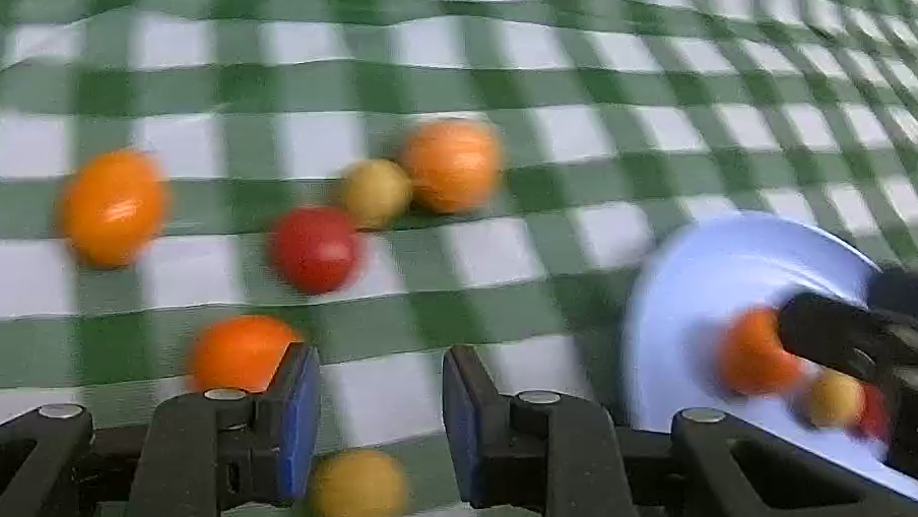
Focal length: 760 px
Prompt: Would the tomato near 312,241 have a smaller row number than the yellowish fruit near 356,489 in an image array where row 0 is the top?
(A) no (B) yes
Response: B

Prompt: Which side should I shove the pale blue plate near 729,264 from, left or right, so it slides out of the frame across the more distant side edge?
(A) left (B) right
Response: B

